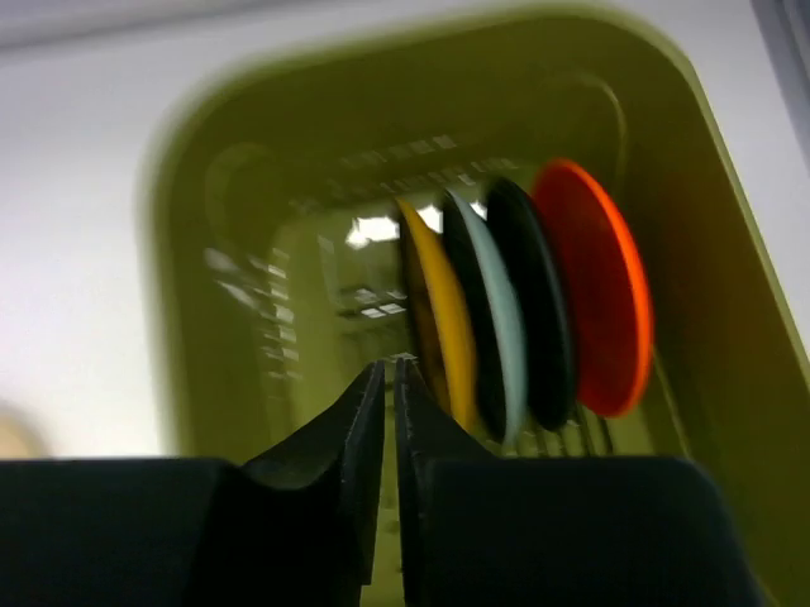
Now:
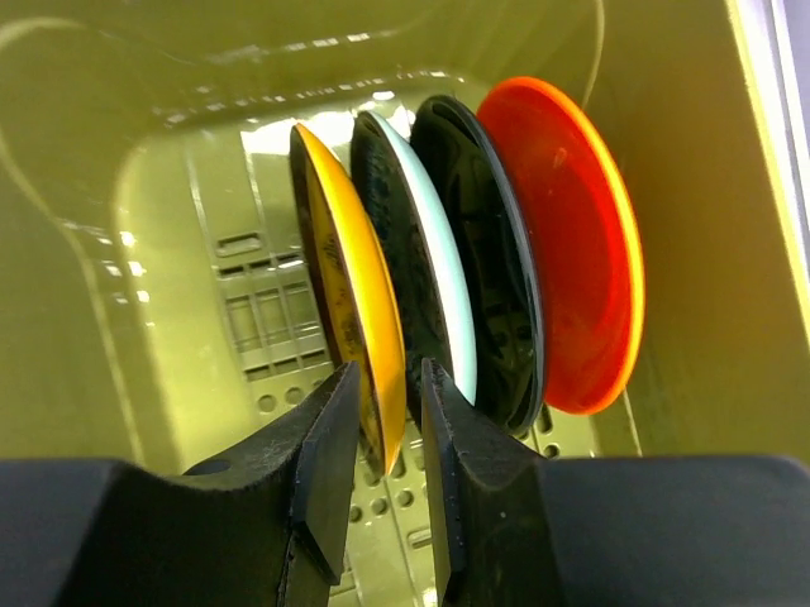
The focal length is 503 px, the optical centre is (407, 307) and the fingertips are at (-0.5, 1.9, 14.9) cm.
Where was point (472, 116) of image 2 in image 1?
[522, 192]
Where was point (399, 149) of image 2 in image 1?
[468, 217]
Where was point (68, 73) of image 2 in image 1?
[256, 178]
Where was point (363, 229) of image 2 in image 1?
[447, 279]
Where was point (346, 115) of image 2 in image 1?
[437, 197]
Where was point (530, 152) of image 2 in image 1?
[564, 216]
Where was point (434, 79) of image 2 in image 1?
[503, 168]
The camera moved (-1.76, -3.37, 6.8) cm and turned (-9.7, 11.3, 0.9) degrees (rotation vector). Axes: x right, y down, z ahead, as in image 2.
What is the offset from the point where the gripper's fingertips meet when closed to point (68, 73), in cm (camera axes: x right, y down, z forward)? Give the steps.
Same point in image 1: (256, 178)
Lens distortion: small
With the camera's turn undone = (256, 178) rotated by (9.7, -11.3, -0.9) degrees = (122, 69)
Disparity in x = 122 - 68 = 54 px
Pixels from centre = 122 - 407 = -285 px
Depth = (focal length · move right - pixels from centre · move ahead) / disparity = (503 · (-1.76) - (-285) · 6.8) / 54 = (-885.28 - (-1938)) / 54 = 1052.72 / 54 = 19.5 cm
Right of the camera ≈ -13.3 cm
Down from the camera ≈ -9.3 cm
From the fingertips = (right, down, depth) - fingertips = (-13.3, -9.3, 19.5) - (-0.5, 1.9, 14.9) = (-12.8, -11.2, 4.6) cm
Between the fingers? no
